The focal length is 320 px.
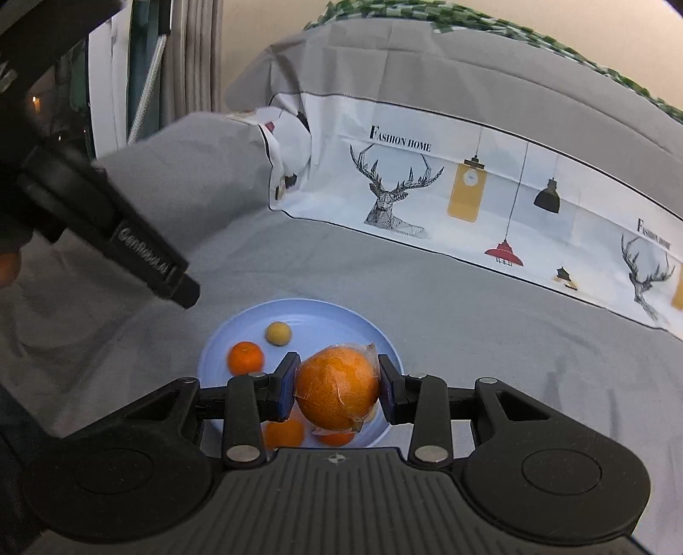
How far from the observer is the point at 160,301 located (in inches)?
14.22

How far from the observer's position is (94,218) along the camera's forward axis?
0.266ft

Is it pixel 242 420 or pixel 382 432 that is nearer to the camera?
pixel 242 420

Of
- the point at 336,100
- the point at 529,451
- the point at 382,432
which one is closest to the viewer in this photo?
the point at 529,451

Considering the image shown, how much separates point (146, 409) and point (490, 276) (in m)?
0.52

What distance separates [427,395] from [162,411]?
76 mm

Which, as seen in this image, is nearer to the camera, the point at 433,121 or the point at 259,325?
the point at 259,325

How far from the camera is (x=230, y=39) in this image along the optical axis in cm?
77.8

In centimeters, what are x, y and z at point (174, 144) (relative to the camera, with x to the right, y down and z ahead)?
(-23.6, -20.5, 38.6)

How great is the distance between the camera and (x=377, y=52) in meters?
0.53

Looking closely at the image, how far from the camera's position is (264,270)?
0.44 m

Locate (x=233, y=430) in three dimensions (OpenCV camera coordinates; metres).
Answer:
(-0.024, 0.033, 0.065)

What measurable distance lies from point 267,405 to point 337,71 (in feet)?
2.23

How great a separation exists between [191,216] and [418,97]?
0.48 metres

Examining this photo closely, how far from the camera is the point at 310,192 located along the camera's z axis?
64.3cm

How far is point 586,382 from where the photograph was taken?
0.32m

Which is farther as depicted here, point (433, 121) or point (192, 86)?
point (192, 86)

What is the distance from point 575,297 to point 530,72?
17.57 inches

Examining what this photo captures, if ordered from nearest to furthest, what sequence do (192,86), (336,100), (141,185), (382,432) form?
1. (382,432)
2. (141,185)
3. (336,100)
4. (192,86)

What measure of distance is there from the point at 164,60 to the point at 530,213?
935 mm

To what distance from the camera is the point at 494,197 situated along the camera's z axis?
55.4 cm

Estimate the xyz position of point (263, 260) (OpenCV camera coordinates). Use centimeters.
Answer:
(-11.0, -3.9, 46.3)

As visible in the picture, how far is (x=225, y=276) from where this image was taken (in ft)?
1.39
